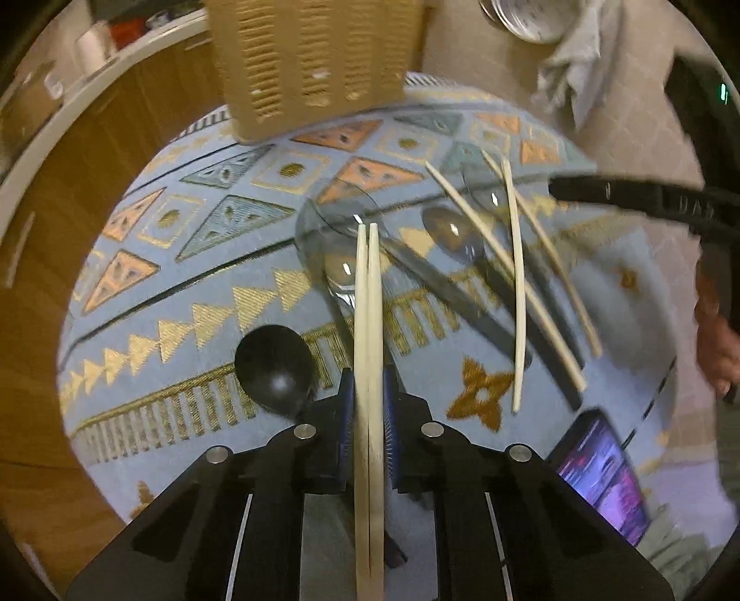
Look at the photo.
**Find the depth of the paired pale wooden chopsticks at <368, 296>. [mm] Return JSON.**
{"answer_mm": 126}

**Please compute the straight-line distance between the paired pale wooden chopsticks at <368, 296> and pixel <350, 305>. [mm] Return JSON.**
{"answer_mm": 29}

**Which has the larger distance to the camera, pixel <508, 381> or pixel <563, 306>? Return JSON.**
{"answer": "pixel <563, 306>"}

**For my depth test, please say which of pixel <298, 93> and pixel <350, 305> is the farther object. Return JSON.**
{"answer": "pixel <298, 93>"}

**please estimate depth for pixel <298, 222>
[mm] Return JSON.**
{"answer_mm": 173}

**How far apart, point to point, are pixel <146, 276> and pixel <508, 381> in mm? Return JSON.**
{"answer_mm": 239}

**Range to pixel <146, 276> in mm? Return JSON.**
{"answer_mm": 150}

**depth of pixel <342, 80>
[mm] Return JSON.**
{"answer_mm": 192}

